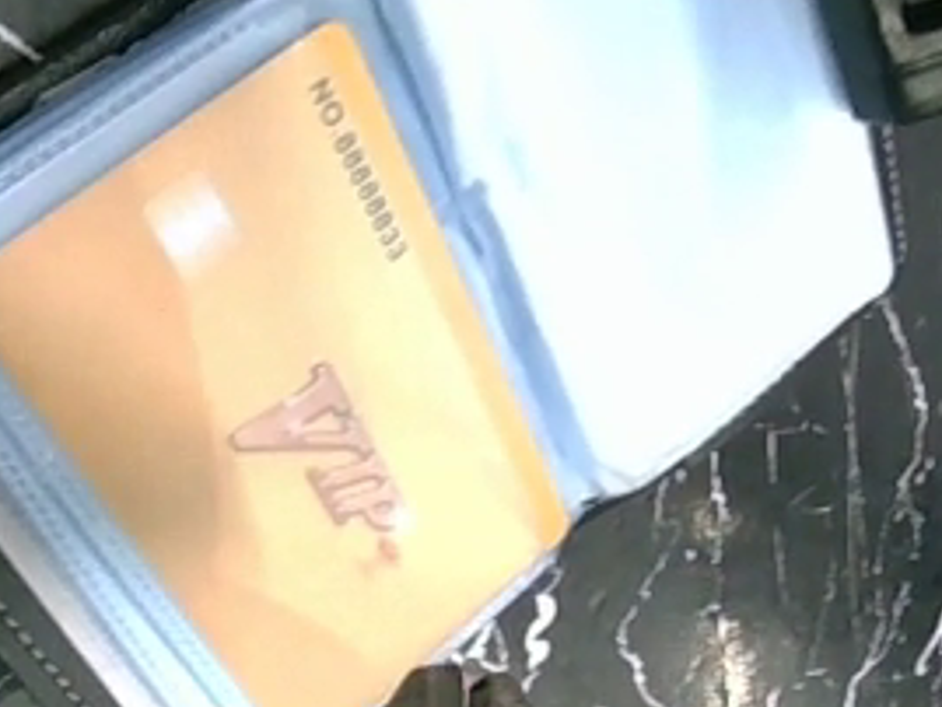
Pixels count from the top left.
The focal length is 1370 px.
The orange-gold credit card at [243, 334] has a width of 2.1 inches.
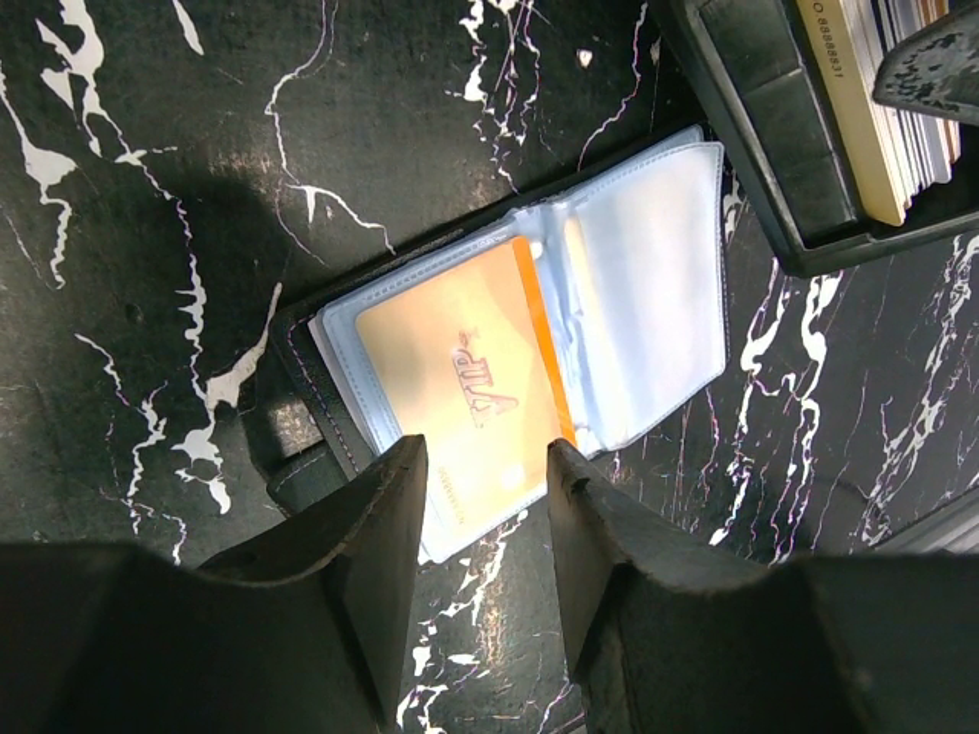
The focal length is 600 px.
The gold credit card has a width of 2.0 inches.
